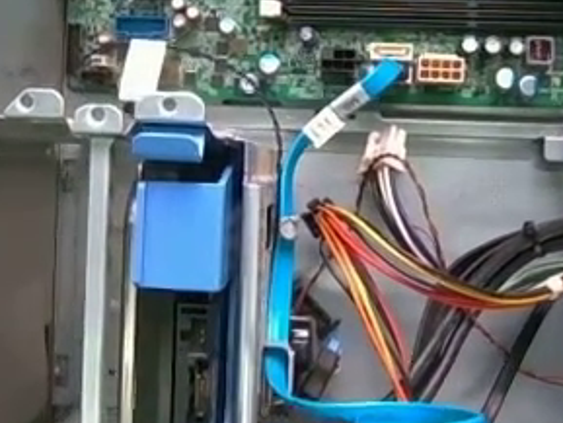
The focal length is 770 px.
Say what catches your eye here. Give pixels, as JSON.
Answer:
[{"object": "blue data cable", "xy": [281, 285]}]

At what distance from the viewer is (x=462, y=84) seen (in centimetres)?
32.0

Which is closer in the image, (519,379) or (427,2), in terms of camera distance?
(427,2)

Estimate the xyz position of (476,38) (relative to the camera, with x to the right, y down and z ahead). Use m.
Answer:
(0.081, -0.072, 0.317)

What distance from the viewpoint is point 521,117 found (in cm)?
33.0

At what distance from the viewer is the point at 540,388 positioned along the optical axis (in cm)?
34.1

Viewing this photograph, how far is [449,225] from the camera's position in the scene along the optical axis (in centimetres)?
33.5

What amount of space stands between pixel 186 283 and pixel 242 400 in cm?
3.5

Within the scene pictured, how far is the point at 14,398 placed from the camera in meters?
0.29

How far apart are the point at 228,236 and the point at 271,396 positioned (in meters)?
0.08

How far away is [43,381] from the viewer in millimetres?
330

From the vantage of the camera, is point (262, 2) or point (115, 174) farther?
point (262, 2)

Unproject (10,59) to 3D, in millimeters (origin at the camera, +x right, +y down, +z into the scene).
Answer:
(-100, -56, 279)

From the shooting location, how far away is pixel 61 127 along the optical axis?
21.9 cm

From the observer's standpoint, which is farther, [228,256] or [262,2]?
[262,2]

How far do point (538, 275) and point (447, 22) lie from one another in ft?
0.35

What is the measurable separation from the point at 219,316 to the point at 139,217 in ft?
0.11

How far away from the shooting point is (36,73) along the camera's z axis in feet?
0.99
